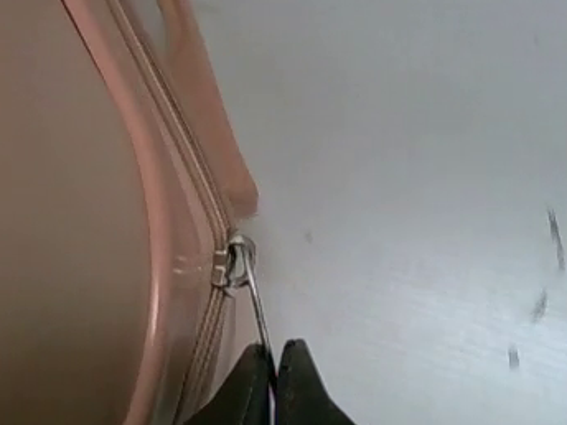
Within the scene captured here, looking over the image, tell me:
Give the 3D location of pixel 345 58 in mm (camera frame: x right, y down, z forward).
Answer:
(27, -66, 286)

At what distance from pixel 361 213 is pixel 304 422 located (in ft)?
0.580

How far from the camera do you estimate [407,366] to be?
0.244 meters

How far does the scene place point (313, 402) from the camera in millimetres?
101

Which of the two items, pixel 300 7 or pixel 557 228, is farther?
pixel 300 7

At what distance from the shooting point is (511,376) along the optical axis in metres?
0.238

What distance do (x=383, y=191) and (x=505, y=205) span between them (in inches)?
1.91

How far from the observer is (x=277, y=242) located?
0.265m

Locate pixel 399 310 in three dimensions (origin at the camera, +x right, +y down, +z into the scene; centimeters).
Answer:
(4.5, 3.8, 25.0)

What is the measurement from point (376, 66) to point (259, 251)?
0.308 ft

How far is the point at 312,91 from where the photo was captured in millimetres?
283

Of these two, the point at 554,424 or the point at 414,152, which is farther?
the point at 414,152

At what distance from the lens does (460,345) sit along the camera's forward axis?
0.799 ft

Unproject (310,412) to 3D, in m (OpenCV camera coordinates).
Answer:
(0.004, 0.030, 0.096)

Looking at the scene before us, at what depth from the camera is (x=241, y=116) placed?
0.284 metres

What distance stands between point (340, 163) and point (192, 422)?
7.41 inches

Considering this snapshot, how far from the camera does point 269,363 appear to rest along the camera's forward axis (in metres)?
0.126

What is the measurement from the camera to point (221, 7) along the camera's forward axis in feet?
0.989

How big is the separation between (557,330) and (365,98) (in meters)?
0.122

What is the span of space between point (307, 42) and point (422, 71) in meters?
0.052

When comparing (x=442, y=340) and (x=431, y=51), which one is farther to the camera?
(x=431, y=51)
